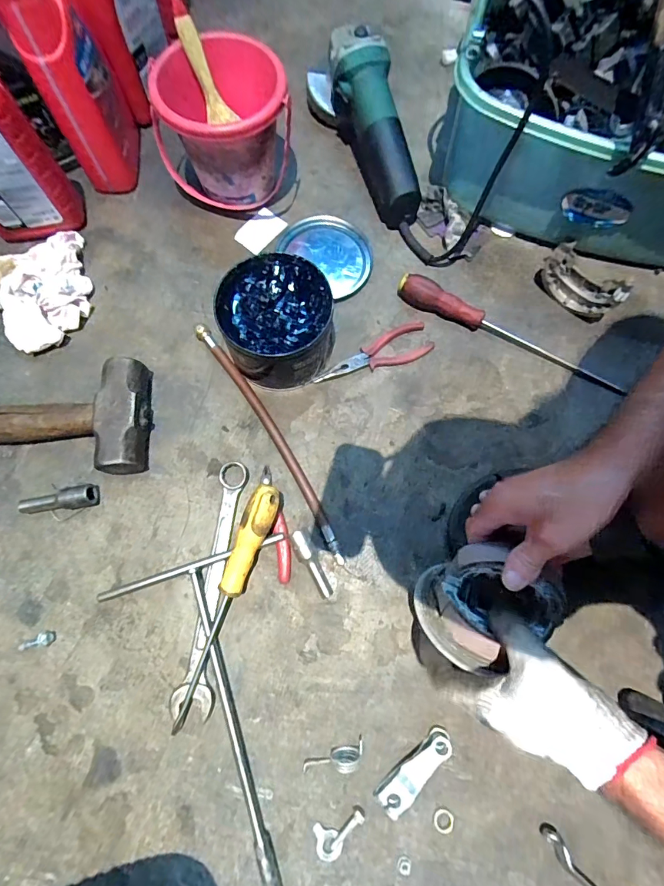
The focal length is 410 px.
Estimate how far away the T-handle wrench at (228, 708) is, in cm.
40.2
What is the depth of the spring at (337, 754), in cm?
39.1
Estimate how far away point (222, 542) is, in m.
0.430
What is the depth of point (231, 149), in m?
0.452
